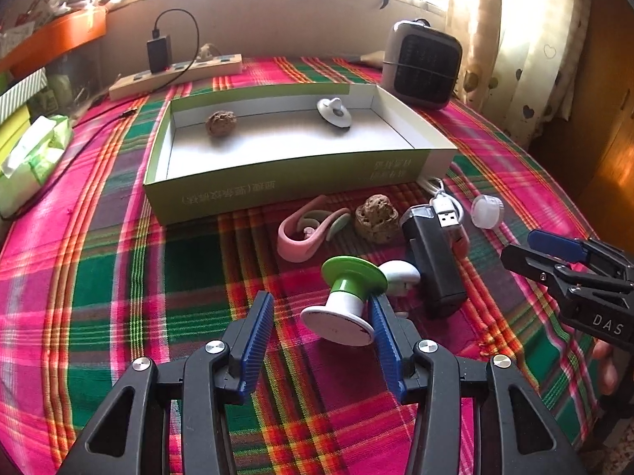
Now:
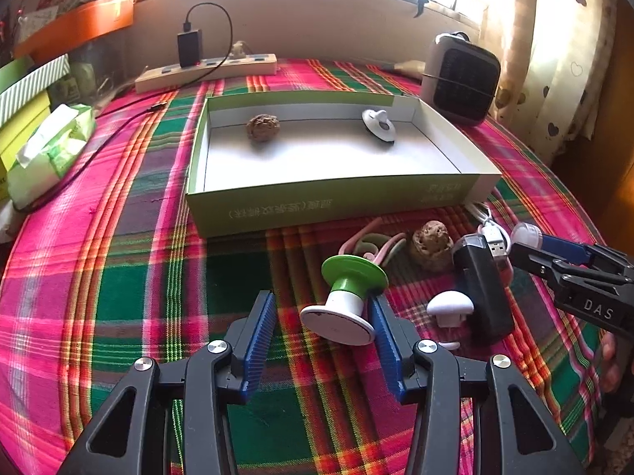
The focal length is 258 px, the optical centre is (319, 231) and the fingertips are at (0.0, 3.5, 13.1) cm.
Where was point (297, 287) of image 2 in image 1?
[245, 264]
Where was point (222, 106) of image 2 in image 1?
[185, 106]
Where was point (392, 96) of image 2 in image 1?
[350, 85]
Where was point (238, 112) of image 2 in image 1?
[200, 111]
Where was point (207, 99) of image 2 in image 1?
[171, 101]
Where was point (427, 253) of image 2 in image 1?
[369, 225]
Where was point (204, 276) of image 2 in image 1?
[163, 259]
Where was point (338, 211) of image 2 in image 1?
[285, 193]
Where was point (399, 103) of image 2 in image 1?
[356, 90]
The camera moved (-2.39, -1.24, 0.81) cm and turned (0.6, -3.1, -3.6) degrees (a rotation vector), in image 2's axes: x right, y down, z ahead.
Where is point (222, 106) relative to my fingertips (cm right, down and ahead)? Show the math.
Match in image 1: (185, 106)
Lens distortion: too large to triangulate
Estimated depth ≈ 21.5 cm
Right of the camera ≈ -9.4 cm
Down from the camera ≈ -12.1 cm
Offset = (right, down, depth) - fingertips = (-9.4, -12.1, 21.5) - (0.0, 3.5, 13.1) = (-9.4, -15.6, 8.4) cm
If I closed now, would that point be between the fingertips? no
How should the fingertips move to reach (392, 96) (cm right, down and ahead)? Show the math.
Match in image 1: (350, 85)
Lens distortion: too large to triangulate
Estimated depth ≈ 25.3 cm
Right of the camera ≈ 8.2 cm
Down from the camera ≈ -15.2 cm
Offset = (right, down, depth) - fingertips = (8.2, -15.2, 25.3) - (0.0, 3.5, 13.1) = (8.2, -18.7, 12.2) cm
If I closed now, would that point be between the fingertips? no
